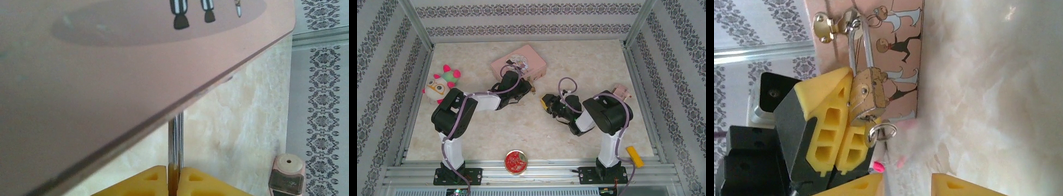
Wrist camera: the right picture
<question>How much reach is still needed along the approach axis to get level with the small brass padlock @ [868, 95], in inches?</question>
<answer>1.9 inches.</answer>
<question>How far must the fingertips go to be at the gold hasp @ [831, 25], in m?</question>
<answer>0.118 metres.</answer>
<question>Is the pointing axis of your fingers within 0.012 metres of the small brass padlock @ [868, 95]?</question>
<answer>No.</answer>
